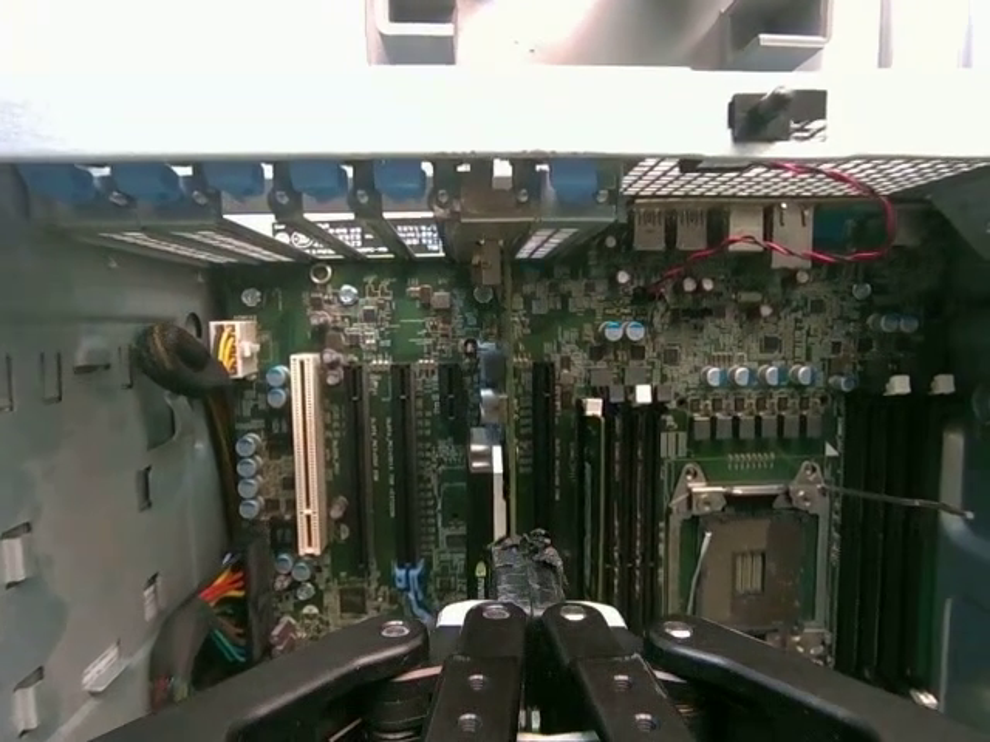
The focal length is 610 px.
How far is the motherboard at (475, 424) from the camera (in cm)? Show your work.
Physical size ≈ 27.5 cm
Edge pixels: (238, 413), (846, 442)
Size in pixels = √((846 - 238)² + (442 - 413)²) = 609 px
Distance = focal length · physical size / size in pixels = 610 · 27.5 / 609 = 27.5 cm
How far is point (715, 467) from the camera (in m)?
0.277
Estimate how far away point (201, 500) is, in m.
0.250
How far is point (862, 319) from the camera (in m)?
0.274
